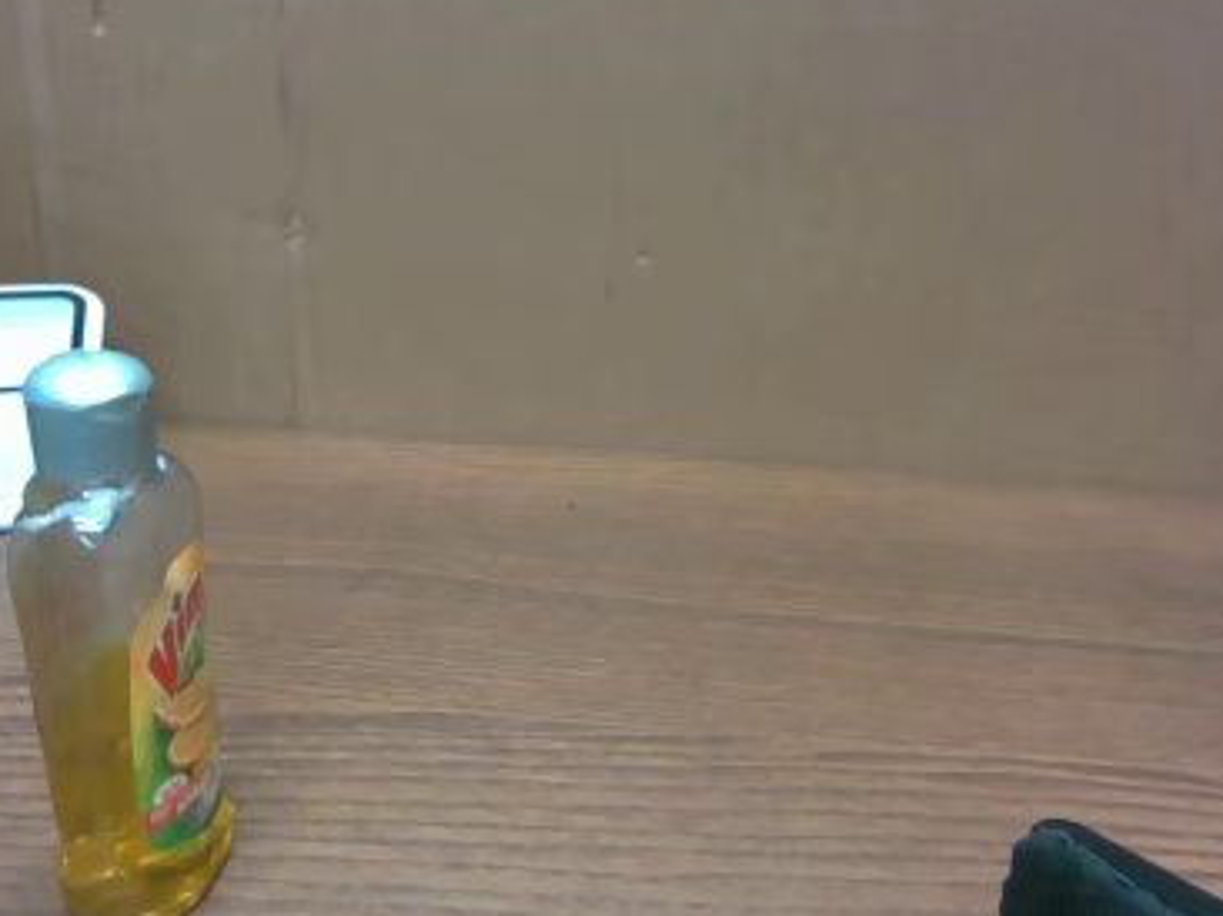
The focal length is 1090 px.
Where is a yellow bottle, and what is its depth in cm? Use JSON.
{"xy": [108, 590], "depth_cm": 27.5}
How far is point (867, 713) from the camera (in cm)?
41.8
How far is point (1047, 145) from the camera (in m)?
0.54
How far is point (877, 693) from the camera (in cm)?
43.0
